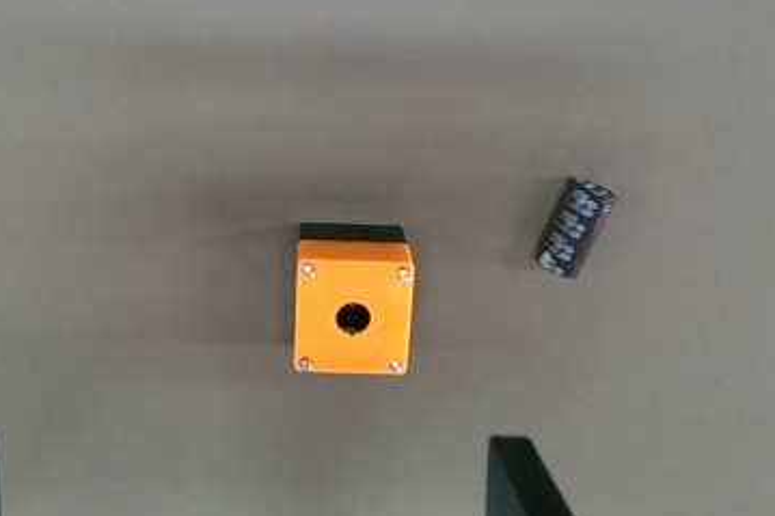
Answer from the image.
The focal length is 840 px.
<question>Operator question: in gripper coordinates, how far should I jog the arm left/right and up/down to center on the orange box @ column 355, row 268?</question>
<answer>44 mm right; 52 mm down</answer>
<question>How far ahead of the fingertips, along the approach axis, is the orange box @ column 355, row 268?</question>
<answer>344 mm</answer>
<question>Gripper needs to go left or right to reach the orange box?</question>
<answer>Right</answer>
